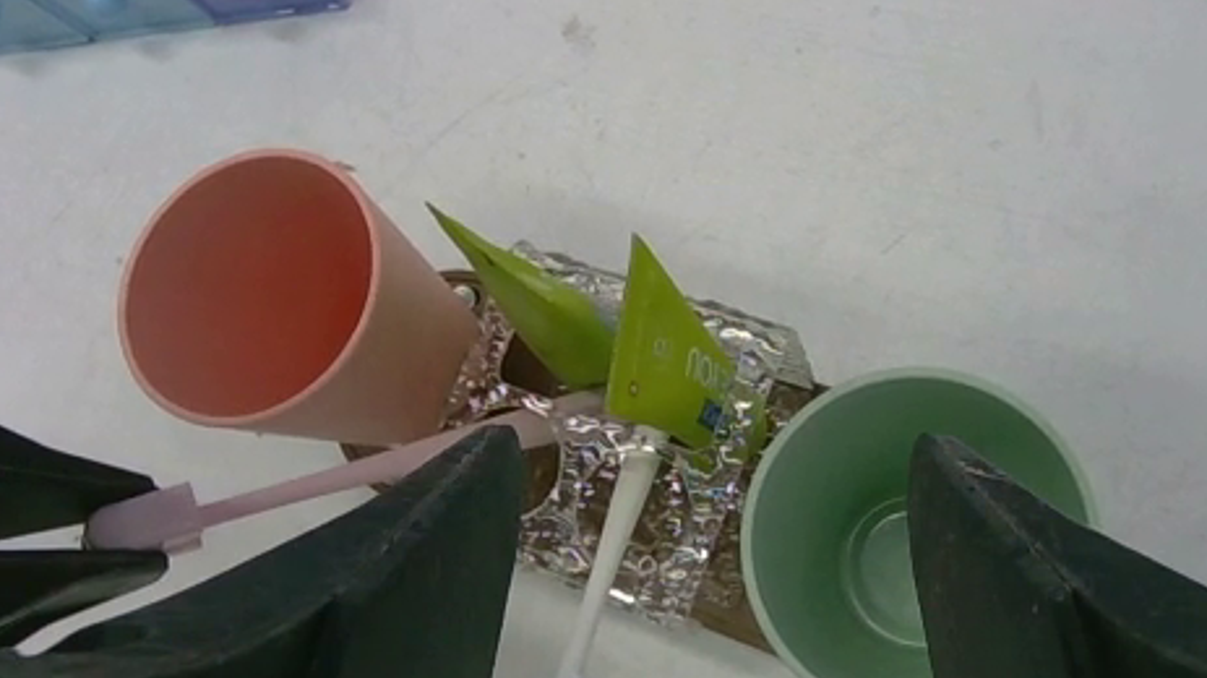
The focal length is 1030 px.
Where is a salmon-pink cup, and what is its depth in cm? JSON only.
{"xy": [280, 306], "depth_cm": 37.3}
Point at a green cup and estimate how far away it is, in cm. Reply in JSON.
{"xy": [825, 525], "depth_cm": 34.3}
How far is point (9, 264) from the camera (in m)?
0.514
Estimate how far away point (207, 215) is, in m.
0.328
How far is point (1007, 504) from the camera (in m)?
0.112
